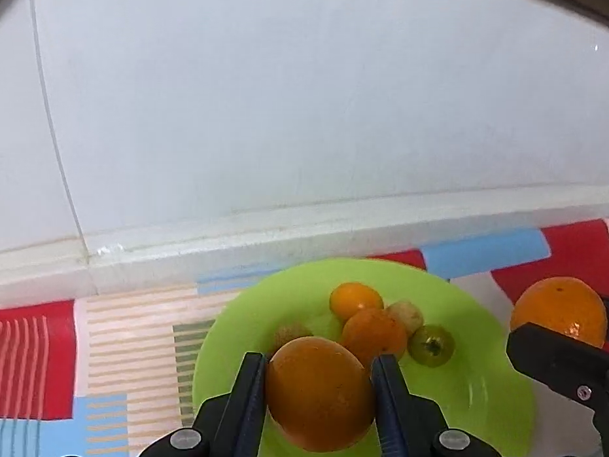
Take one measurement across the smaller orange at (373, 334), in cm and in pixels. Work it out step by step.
Real size ≈ 3.3 cm
Edge pixels: (354, 315), (392, 354)
Size in the image = √((392 − 354)² + (354 − 315)²) = 54 px
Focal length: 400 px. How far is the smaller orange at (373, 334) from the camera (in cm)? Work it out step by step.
Depth = focal length × real size ÷ size in the image = 400 × 3.3 ÷ 54 = 24.4 cm
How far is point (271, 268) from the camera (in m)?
0.31
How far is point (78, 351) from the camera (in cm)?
24.2
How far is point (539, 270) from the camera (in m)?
0.34
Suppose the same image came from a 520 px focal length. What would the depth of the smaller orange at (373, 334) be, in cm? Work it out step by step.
Depth = focal length × real size ÷ size in the image = 520 × 3.3 ÷ 54 = 31.8 cm
